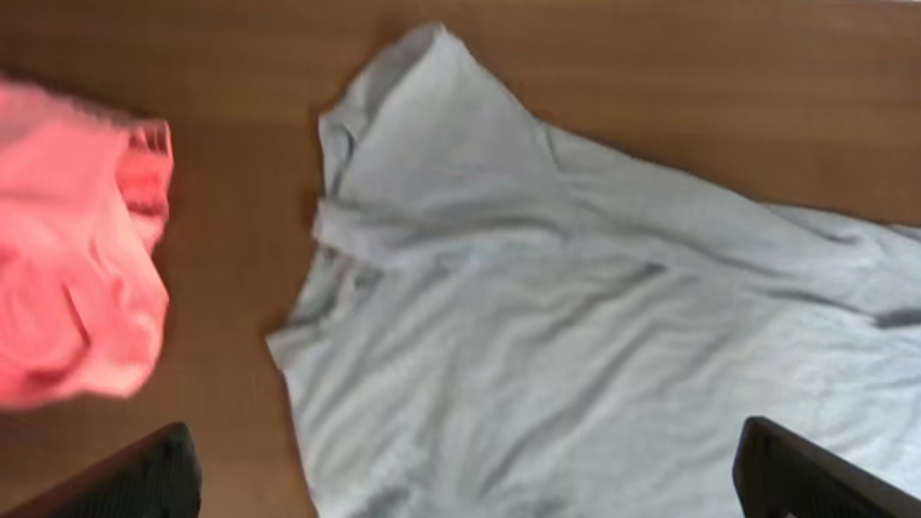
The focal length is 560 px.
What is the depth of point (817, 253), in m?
0.503
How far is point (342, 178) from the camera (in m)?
0.450
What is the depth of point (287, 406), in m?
0.426
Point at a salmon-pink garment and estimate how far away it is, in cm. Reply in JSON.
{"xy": [46, 175], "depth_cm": 36.8}
